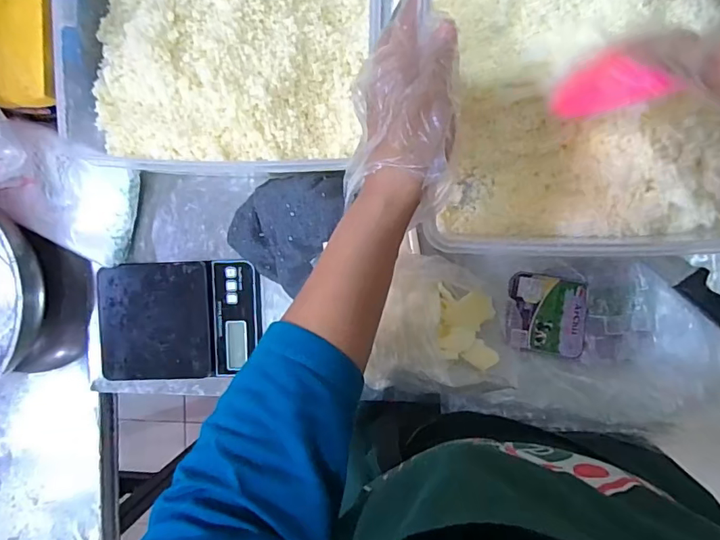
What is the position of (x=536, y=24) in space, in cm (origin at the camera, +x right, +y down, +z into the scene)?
(13.6, -19.0, 37.5)

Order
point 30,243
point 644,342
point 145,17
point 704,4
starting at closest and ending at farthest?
1. point 704,4
2. point 145,17
3. point 644,342
4. point 30,243

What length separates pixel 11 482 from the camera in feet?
2.034

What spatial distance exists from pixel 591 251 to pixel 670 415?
0.171 m

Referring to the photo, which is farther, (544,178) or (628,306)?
(628,306)

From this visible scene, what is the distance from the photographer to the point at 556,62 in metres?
0.372

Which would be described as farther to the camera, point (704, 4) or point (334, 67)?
point (334, 67)

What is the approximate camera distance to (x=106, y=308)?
1.774 feet

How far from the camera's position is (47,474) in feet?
2.053

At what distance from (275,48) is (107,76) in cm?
15.8

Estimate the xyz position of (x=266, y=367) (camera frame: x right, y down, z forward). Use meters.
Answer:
(-0.056, 0.058, 0.291)

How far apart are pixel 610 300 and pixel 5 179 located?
659 mm

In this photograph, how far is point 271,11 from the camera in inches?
18.13

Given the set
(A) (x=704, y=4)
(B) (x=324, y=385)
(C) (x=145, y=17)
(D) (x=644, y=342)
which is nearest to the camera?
(B) (x=324, y=385)

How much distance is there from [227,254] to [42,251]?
240 mm

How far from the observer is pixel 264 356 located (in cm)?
29.5

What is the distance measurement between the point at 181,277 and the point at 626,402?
474mm

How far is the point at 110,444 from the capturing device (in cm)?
61.7

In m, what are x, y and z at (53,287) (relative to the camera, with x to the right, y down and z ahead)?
(-0.378, 0.021, 0.596)

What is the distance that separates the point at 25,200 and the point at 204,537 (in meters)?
0.508

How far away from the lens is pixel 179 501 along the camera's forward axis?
0.864 feet

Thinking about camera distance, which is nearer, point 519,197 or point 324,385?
point 324,385

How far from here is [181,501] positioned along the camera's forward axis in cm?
26.3
